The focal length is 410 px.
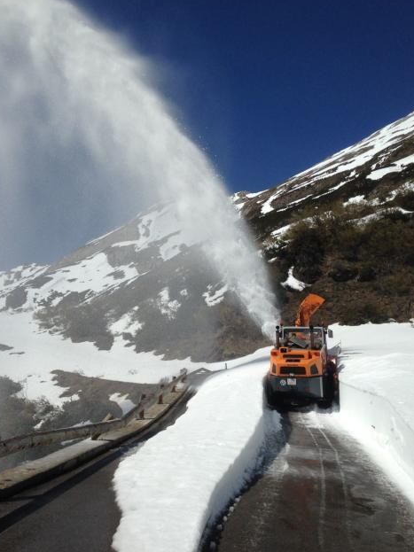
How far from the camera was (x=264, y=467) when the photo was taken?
6959mm

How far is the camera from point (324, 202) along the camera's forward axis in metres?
49.7

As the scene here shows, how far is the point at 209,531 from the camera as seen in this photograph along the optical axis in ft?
14.6

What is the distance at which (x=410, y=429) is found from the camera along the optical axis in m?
6.61

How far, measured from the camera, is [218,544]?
165 inches

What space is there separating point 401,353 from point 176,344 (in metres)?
25.8

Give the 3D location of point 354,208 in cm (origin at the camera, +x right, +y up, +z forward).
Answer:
(1537, 702, 4308)

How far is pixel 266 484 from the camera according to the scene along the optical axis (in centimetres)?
609

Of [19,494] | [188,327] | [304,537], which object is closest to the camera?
[304,537]

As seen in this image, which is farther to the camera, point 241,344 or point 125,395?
point 241,344

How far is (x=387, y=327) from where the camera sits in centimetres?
2786

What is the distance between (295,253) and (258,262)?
4113 millimetres

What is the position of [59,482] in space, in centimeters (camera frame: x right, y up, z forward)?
(-206, -290, 586)

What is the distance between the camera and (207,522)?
4.53 metres

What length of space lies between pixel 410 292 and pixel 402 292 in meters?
0.61

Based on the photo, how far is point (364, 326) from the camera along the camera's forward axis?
96.4ft

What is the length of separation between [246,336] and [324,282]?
27.4 ft

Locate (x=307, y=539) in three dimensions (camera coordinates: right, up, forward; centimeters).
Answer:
(105, -276, 434)

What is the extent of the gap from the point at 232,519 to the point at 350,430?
20.7ft

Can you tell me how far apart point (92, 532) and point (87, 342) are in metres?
48.3

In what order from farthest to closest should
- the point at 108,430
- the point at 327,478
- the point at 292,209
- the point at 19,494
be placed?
the point at 292,209 → the point at 108,430 → the point at 327,478 → the point at 19,494

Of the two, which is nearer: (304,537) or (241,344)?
(304,537)
